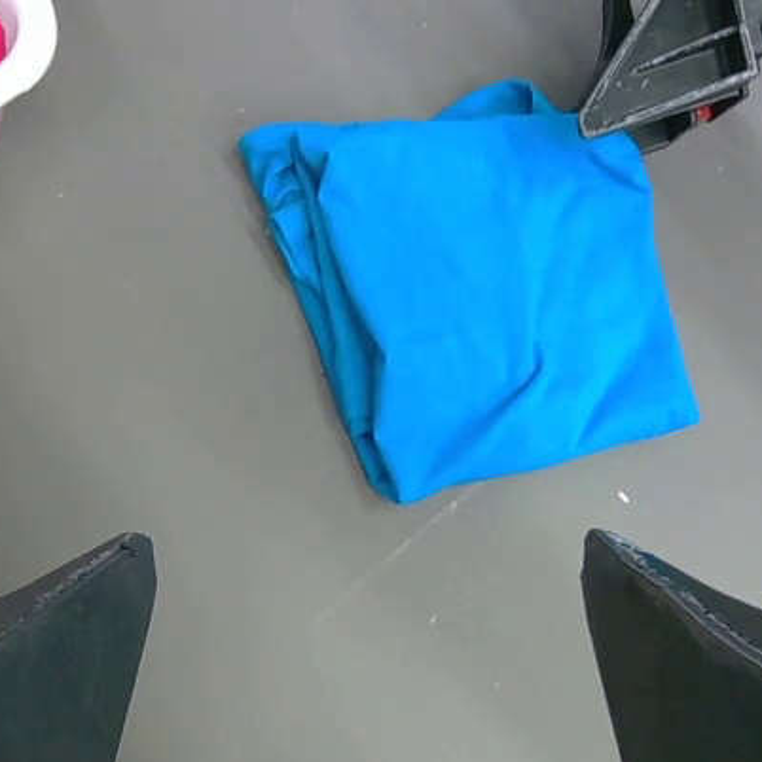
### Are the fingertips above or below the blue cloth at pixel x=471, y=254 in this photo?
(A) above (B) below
(B) below

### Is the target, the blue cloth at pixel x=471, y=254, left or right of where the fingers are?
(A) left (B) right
(B) right

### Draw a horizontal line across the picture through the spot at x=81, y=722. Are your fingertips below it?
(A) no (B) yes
(A) no

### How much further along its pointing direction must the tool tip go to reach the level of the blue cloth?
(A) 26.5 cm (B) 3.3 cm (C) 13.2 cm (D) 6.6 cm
(A) 26.5 cm

